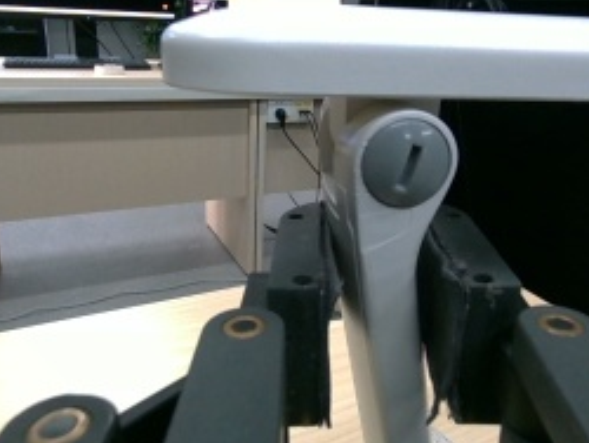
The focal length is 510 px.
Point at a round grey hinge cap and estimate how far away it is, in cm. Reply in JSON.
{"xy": [408, 151], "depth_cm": 7.6}
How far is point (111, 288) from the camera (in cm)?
182.2
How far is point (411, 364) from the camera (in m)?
0.091
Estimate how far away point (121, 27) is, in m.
1.911
